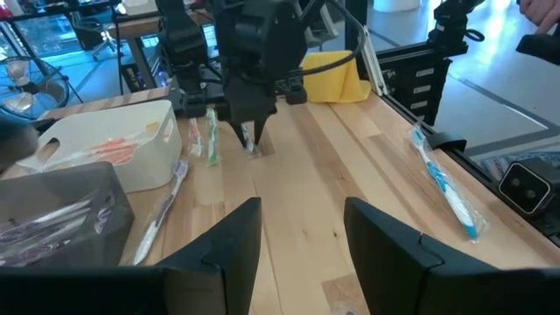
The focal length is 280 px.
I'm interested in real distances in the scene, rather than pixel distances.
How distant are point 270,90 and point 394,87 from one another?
1.392 ft

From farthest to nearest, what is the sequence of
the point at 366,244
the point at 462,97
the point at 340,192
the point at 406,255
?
the point at 462,97, the point at 340,192, the point at 366,244, the point at 406,255

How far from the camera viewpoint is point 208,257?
60mm

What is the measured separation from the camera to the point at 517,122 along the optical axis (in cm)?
178.1

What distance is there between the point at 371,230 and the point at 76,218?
0.369 m

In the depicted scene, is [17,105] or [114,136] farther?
[17,105]

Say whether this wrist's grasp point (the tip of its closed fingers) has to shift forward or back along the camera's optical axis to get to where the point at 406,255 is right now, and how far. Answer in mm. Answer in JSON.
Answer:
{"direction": "back", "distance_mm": 45}

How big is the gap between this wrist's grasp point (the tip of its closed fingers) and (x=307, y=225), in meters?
0.233

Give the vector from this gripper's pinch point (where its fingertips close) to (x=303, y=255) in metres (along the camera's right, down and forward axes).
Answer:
(0.013, 0.082, 0.194)

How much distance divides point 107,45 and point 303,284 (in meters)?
4.446

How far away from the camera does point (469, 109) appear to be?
6.461 feet

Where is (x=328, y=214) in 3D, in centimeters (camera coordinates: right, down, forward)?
(5.6, 6.6, 34.2)

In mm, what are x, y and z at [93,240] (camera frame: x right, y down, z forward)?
(-195, 83, 290)

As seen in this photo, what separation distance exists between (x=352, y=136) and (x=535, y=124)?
76.80 inches

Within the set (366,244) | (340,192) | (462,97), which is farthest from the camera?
(462,97)

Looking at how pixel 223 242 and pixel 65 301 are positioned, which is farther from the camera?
pixel 223 242

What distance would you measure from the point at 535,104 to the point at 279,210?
2.364 m

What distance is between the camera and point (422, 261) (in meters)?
0.061

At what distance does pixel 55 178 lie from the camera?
0.354 meters

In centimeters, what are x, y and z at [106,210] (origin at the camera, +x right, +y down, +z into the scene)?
(-20.2, 5.8, 32.4)

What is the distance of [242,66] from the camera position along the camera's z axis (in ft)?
1.123

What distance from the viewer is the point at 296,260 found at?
29.9cm

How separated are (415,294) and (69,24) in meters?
4.717

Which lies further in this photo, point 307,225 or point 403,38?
point 403,38

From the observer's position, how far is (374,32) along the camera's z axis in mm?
3360

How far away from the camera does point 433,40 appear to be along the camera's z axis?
0.671m

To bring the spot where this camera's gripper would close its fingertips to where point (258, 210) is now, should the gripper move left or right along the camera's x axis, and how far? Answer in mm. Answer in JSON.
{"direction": "left", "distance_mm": 18}
